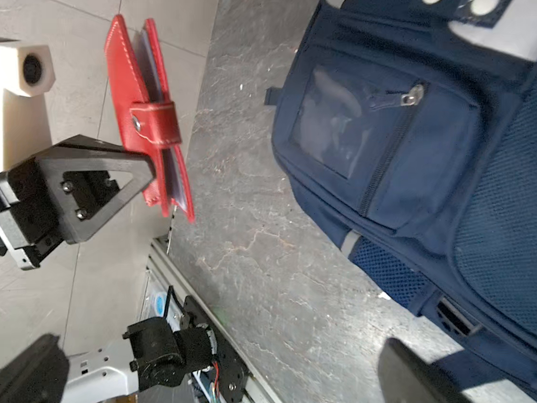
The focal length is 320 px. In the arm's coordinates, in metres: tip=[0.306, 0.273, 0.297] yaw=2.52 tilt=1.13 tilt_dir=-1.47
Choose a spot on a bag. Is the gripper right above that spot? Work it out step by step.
Bag: pixel (486, 130)
Going straight down, the gripper lands at: (472, 301)
Offset right in the picture ≈ 0.033 m
Offset up in the picture ≈ 0.094 m
Picture right, in the arm's axes = (cos(yaw), sin(yaw)) = (cos(2.52), sin(2.52)) = (-0.813, 0.582)
Picture up, in the arm's axes = (-sin(yaw), cos(yaw)) = (-0.582, -0.813)
Move = offset right × picture right + offset up × picture up = 0.033 × (-0.813, 0.582) + 0.094 × (-0.582, -0.813) = (-0.082, -0.057) m
Target = tip + move = (0.306, 0.273) + (-0.082, -0.057) = (0.224, 0.216) m
Length of the move = √((-0.082)² + (-0.057)²) = 0.100 m
Lined up (within 0.02 m)? 0.100 ≥ 0.02, so no
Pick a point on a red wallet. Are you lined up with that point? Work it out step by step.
Red wallet: pixel (140, 90)
Going straight down, the gripper lands at: (472, 301)
Offset right in the picture ≈ -0.081 m
Offset up in the picture ≈ 0.114 m
Picture right, in the arm's axes = (cos(yaw), sin(yaw)) = (cos(2.52), sin(2.52)) = (-0.813, 0.582)
Picture up, in the arm's axes = (-sin(yaw), cos(yaw)) = (-0.582, -0.813)
Move = offset right × picture right + offset up × picture up = -0.081 × (-0.813, 0.582) + 0.114 × (-0.582, -0.813) = (0.000, -0.140) m
Target = tip + move = (0.306, 0.273) + (0.000, -0.140) = (0.306, 0.133) m
Length of the move = √(0.000² + (-0.140)²) = 0.140 m
Lined up (within 0.02 m)? 0.140 ≥ 0.02, so no
